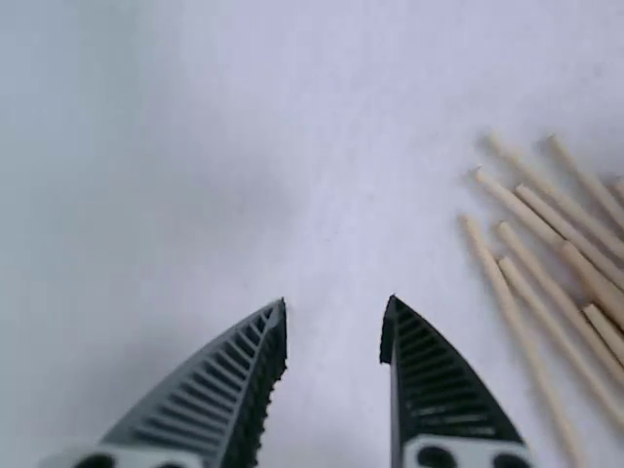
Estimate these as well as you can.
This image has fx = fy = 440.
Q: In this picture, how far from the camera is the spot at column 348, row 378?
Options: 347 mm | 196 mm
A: 196 mm
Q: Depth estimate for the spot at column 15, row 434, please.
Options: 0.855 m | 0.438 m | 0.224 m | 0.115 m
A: 0.224 m
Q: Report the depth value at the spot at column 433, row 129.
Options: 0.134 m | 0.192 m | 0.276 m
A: 0.192 m
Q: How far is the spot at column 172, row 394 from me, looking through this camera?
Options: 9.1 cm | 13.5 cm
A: 9.1 cm
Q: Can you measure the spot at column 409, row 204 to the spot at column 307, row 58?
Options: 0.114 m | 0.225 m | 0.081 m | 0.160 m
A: 0.081 m
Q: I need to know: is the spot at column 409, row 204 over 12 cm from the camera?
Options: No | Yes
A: Yes
